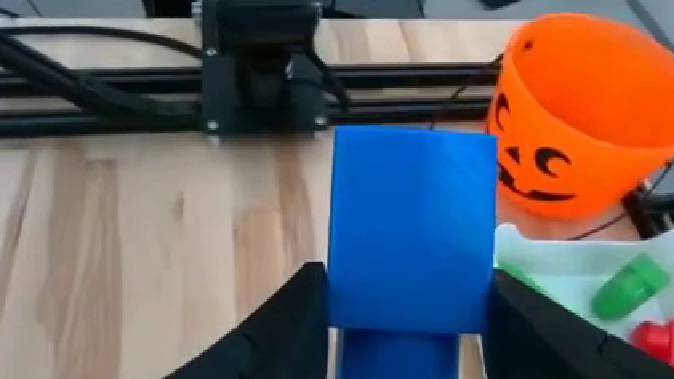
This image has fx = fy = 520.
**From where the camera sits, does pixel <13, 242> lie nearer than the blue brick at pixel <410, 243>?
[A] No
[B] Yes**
A

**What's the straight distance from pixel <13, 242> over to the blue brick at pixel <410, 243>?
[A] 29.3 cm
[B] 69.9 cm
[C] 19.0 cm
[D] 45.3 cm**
D

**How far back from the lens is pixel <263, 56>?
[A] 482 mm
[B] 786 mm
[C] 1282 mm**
A

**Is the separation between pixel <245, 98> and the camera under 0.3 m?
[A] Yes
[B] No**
B

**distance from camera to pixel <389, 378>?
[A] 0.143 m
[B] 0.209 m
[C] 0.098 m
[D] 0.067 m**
C

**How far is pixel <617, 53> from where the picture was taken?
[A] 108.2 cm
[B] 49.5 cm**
B

